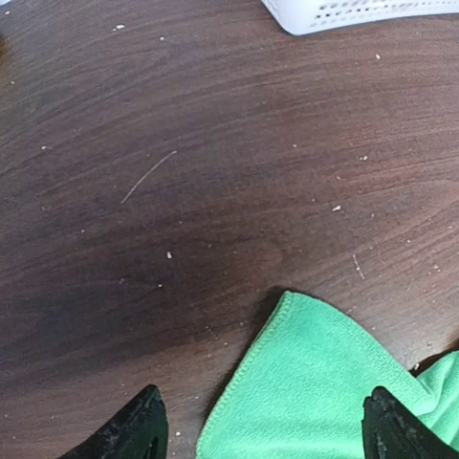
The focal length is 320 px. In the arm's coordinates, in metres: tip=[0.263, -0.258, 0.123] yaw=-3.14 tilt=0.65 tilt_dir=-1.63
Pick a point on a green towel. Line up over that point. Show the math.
Green towel: pixel (293, 399)
Where the gripper would land: (256, 358)
Error right in the picture ≈ 0.024 m
Error up in the picture ≈ -0.028 m
Picture right, in the arm's axes = (cos(yaw), sin(yaw)) = (cos(-3.14), sin(-3.14)) = (-1.000, -0.002)
Picture up, in the arm's axes = (-sin(yaw), cos(yaw)) = (0.002, -1.000)
Move = error right × picture right + error up × picture up = 0.024 × (-1.000, -0.002) + (-0.028) × (0.002, -1.000) = (-0.024, 0.028) m
Goal = tip + move = (0.263, -0.258) + (-0.024, 0.028) = (0.239, -0.230) m
Distance to move = √((-0.024)² + 0.028²) = 0.037 m
Lined up before the move (within 0.02 m)? 0.037 ≥ 0.02, so no
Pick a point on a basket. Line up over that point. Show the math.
Basket: pixel (298, 16)
Where the gripper would land: (256, 358)
Error right in the picture ≈ 0.029 m
Error up in the picture ≈ 0.254 m
Picture right, in the arm's axes = (cos(yaw), sin(yaw)) = (cos(-3.14), sin(-3.14)) = (-1.000, -0.002)
Picture up, in the arm's axes = (-sin(yaw), cos(yaw)) = (0.002, -1.000)
Move = error right × picture right + error up × picture up = 0.029 × (-1.000, -0.002) + 0.254 × (0.002, -1.000) = (-0.028, -0.254) m
Goal = tip + move = (0.263, -0.258) + (-0.028, -0.254) = (0.235, -0.512) m
Distance to move = √((-0.028)² + (-0.254)²) = 0.256 m
Lined up before the move (within 0.02 m)? 0.256 ≥ 0.02, so no
